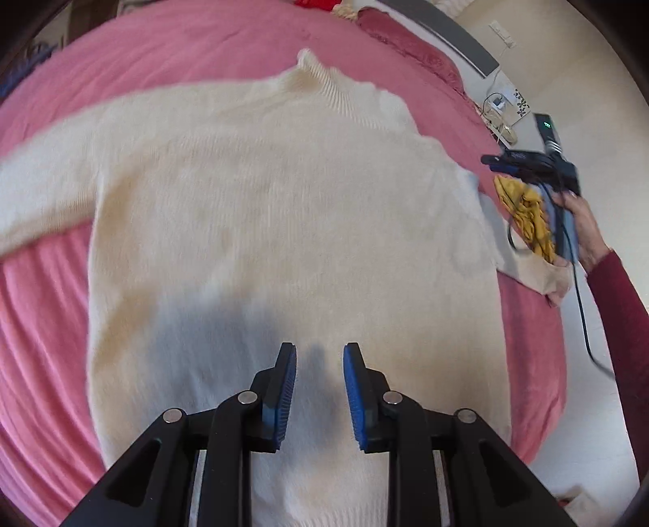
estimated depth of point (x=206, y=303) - 6 inches
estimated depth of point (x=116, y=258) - 5 inches
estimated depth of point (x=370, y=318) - 7 inches
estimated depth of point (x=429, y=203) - 11 inches
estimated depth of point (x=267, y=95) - 9 inches
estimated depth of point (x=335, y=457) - 6 inches
